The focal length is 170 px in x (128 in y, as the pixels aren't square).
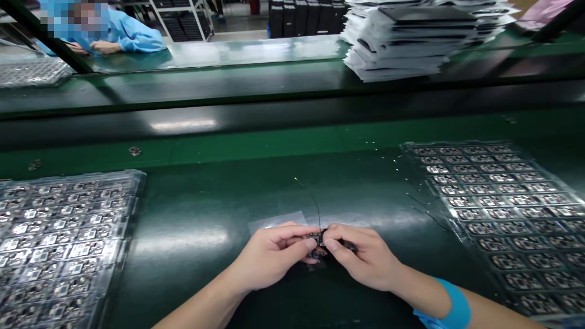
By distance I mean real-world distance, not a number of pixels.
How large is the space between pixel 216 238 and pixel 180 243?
6.5 cm

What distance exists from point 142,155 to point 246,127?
29.0 centimetres

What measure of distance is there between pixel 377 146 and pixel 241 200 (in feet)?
1.225

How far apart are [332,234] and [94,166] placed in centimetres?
55.6

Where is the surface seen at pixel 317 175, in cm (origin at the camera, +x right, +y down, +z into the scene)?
(5.3, 3.4, 39.9)

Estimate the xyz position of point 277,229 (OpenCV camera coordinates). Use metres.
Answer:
(-0.022, 0.116, 0.232)

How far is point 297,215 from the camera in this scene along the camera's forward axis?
1.118ft

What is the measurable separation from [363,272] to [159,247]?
0.323 metres

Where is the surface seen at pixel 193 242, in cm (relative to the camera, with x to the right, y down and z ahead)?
(-17.6, 18.4, 29.0)

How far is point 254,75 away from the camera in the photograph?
70.2 cm

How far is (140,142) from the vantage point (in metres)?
0.429

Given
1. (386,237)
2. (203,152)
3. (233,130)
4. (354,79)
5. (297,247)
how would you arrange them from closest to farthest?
(297,247) → (386,237) → (203,152) → (233,130) → (354,79)

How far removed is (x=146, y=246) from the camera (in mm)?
277

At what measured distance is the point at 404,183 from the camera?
1.326ft

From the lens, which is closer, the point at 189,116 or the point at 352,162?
the point at 352,162

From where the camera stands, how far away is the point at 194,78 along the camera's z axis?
0.670 meters

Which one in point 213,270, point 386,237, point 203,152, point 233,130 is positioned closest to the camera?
point 213,270

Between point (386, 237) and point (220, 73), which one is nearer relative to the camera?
point (386, 237)

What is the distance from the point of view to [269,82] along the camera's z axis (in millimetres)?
701

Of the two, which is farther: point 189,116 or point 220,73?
point 220,73

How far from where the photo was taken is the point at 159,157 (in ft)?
1.314

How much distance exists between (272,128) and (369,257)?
437 mm

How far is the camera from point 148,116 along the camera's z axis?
1.630 feet
